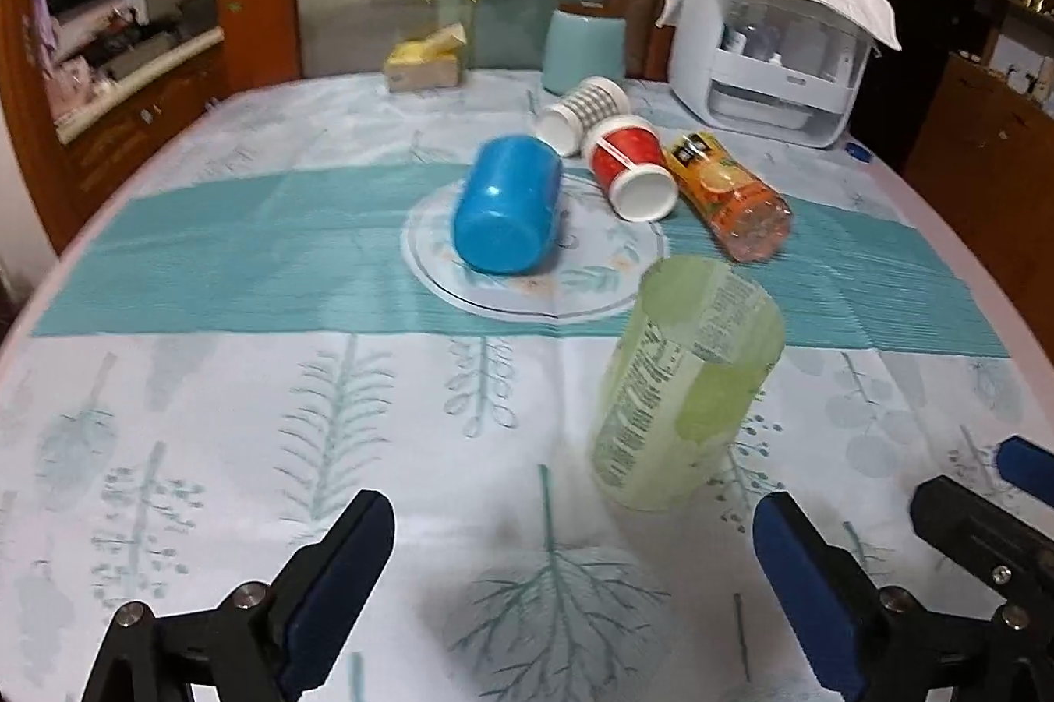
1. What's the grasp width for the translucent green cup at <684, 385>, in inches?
The translucent green cup at <684, 385>: about 2.1 in.
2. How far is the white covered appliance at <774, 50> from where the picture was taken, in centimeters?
About 49.5 cm.
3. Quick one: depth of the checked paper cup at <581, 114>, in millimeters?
Approximately 418 mm.
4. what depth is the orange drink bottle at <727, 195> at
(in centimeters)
Maybe 33.6 cm.
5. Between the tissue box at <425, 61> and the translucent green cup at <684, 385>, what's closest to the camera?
That's the translucent green cup.
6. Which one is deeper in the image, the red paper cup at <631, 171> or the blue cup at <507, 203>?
The red paper cup lies farther out.
